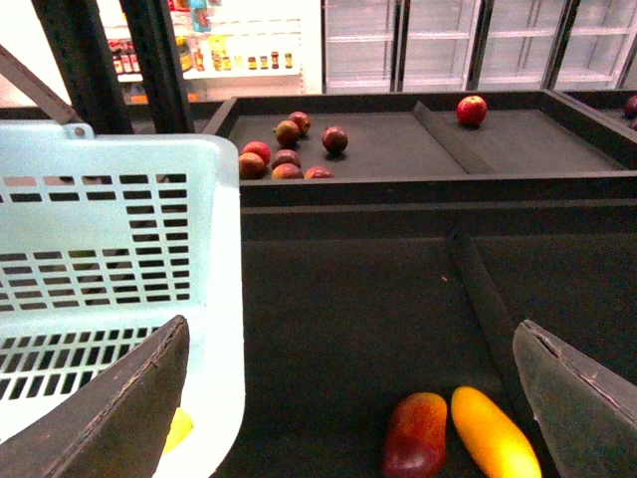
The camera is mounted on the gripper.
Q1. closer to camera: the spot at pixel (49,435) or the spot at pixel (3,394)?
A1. the spot at pixel (49,435)

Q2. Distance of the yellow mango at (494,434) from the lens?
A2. Its depth is about 17.1 inches.

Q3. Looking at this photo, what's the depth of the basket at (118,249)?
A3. 15.4 inches from the camera.

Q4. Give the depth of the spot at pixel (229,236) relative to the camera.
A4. It's about 10.5 inches away.

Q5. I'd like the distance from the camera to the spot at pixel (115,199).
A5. About 13.9 inches.

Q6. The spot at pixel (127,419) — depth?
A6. The depth is 2.8 inches.

